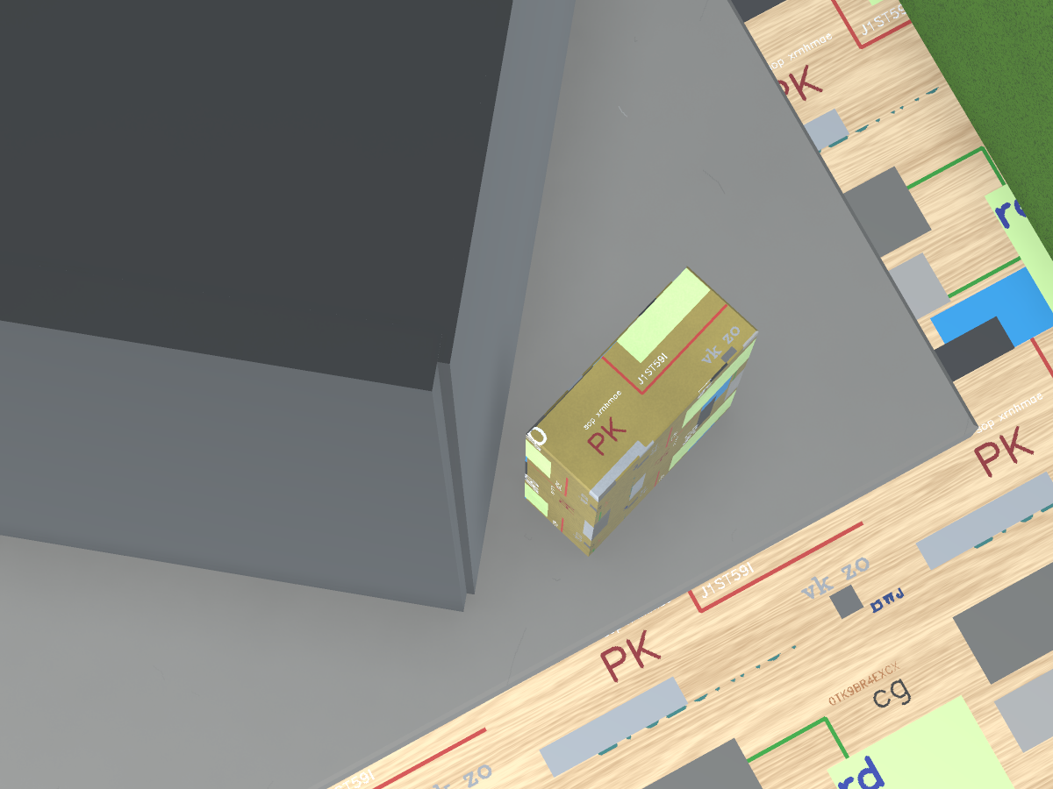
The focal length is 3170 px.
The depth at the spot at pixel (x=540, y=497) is 4.5 feet.
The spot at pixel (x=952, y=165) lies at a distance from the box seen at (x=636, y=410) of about 2.9 feet.
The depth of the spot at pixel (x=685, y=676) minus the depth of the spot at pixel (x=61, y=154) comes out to 3.8 feet.
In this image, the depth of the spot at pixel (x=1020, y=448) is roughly 6.8 feet.
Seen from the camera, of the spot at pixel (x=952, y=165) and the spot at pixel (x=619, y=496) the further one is the spot at pixel (x=952, y=165).
